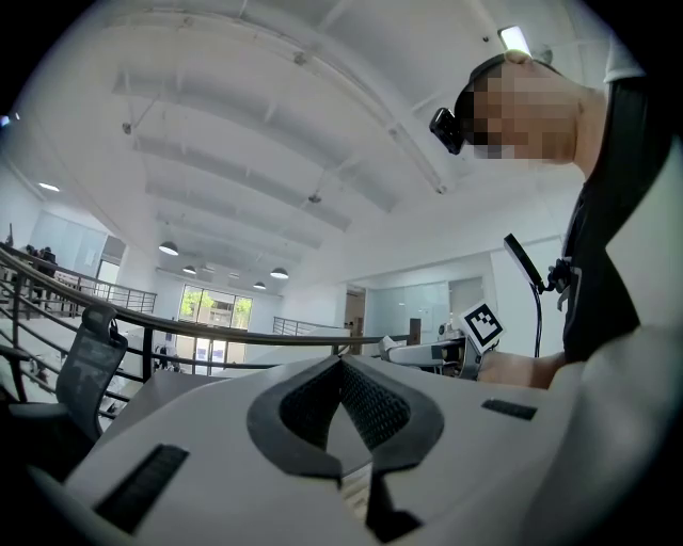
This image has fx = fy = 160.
Operator: Quick one: depth of the surface at (376, 323)? No need to be exact.
Robot: 5.6 m.
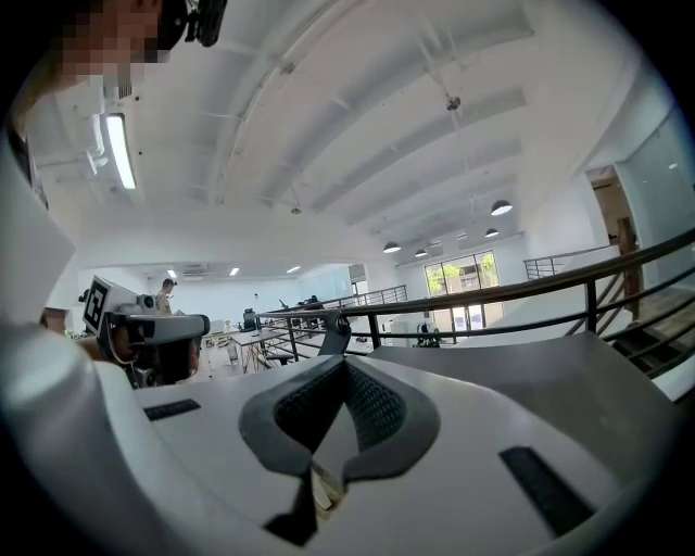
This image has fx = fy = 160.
Operator: Quick one: depth of the surface at (460, 162)? No need to be exact.
Robot: 3.2 m.
